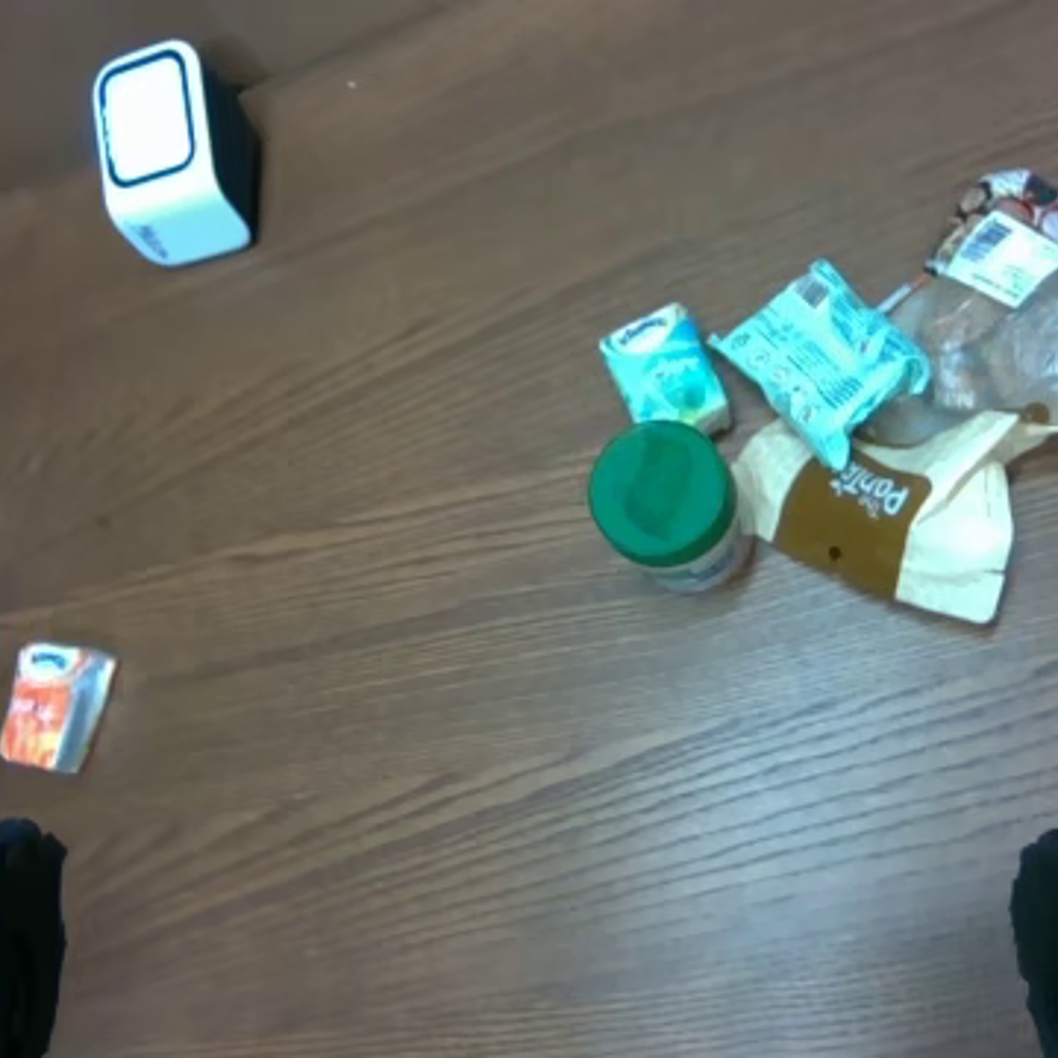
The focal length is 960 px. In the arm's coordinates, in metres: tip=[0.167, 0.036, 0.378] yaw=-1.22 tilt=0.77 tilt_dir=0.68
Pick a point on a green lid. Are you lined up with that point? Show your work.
Green lid: pixel (659, 480)
Where the gripper would land, going straight down: (813, 821)
Offset right in the image ≈ -0.054 m
Offset up in the image ≈ 0.150 m
Image right, in the arm's axes = (cos(yaw), sin(yaw)) = (cos(-1.22), sin(-1.22)) = (0.344, -0.939)
Image up, in the arm's axes = (-sin(yaw), cos(yaw)) = (0.939, 0.344)
Move = offset right × image right + offset up × image up = -0.054 × (0.344, -0.939) + 0.150 × (0.939, 0.344) = (0.122, 0.102) m
Goal = tip + move = (0.167, 0.036) + (0.122, 0.102) = (0.289, 0.138) m
Length of the move = √(0.122² + 0.102²) = 0.159 m
Lined up (within 0.02 m)? 0.159 ≥ 0.02, so no
